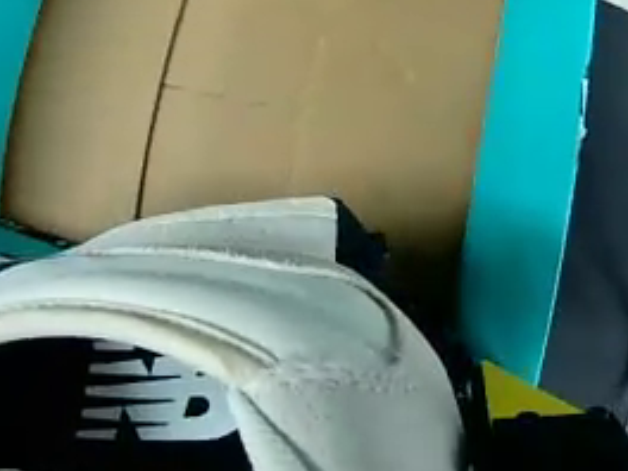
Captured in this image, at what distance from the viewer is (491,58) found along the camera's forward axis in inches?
14.03

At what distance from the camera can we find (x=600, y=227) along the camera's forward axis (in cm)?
37.5

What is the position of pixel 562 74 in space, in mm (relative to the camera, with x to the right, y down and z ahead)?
(132, -87, 236)

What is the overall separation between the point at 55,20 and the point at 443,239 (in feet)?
1.214

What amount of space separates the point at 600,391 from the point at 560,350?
2.61 inches

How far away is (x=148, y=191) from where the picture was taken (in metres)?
0.370

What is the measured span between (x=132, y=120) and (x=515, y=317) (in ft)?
1.002

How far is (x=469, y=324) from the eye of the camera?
0.330 metres

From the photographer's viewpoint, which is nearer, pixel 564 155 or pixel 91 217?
pixel 564 155

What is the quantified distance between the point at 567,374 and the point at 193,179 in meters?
0.350

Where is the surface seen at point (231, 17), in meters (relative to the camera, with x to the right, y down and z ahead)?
(-0.070, -0.163, 0.358)

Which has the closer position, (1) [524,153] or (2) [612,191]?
(1) [524,153]

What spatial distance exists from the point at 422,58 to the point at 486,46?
5.4 cm

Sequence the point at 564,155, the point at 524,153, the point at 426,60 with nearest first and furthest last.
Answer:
1. the point at 564,155
2. the point at 524,153
3. the point at 426,60

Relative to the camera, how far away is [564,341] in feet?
1.260

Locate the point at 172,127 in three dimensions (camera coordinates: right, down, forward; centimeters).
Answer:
(-11.1, -7.8, 36.6)

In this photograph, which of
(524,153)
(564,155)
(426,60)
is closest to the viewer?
(564,155)

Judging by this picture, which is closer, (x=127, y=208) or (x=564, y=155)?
(x=564, y=155)

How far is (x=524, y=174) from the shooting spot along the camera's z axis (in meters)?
0.275

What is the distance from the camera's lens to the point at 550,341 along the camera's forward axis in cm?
38.4

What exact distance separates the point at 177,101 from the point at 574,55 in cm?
28.0

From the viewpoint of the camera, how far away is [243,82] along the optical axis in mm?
363

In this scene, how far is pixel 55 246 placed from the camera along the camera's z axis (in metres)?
0.356
